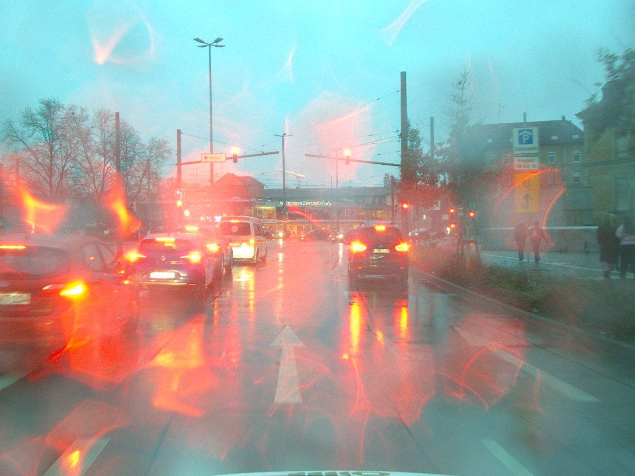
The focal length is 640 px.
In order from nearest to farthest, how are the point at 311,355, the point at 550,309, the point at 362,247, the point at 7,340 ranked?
the point at 7,340
the point at 311,355
the point at 550,309
the point at 362,247

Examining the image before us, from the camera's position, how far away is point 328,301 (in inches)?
767

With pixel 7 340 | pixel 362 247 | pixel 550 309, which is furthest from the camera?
pixel 362 247

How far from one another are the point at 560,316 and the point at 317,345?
513cm

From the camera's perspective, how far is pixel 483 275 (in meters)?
14.7

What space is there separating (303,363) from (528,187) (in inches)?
352

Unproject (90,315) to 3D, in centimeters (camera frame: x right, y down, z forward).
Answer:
(-245, 80, 687)

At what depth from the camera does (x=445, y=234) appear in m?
14.9

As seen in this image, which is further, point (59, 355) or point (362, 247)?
point (362, 247)

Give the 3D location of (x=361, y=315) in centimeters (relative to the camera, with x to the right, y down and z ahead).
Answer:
(132, 222, 1933)

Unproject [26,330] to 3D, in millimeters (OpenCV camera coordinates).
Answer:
(-2990, 908, 6538)

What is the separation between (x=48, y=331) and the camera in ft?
21.7

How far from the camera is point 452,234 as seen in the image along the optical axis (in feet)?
48.7

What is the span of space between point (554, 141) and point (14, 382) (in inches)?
469

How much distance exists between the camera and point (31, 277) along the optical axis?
21.9ft

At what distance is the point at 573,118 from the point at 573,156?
79 cm

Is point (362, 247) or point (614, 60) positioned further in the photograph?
point (362, 247)

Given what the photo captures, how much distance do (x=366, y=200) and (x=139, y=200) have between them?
2231 cm

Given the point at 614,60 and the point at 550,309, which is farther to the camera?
the point at 550,309

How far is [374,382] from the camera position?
756 inches

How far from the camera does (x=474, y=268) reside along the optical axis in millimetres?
14711

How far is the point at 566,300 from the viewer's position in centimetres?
1160

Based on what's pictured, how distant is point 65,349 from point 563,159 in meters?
11.4
